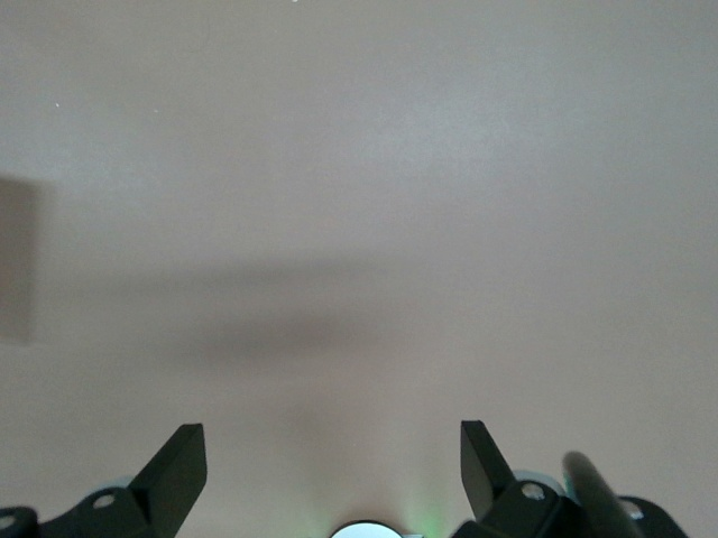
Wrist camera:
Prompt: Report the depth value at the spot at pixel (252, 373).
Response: 26.4 in

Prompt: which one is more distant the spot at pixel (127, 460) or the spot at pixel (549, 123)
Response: the spot at pixel (127, 460)

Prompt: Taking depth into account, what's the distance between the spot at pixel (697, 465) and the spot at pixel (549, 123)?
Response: 22.6 in

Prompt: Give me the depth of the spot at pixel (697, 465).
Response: 26.3 in

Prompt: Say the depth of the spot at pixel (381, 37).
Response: 22.6 in

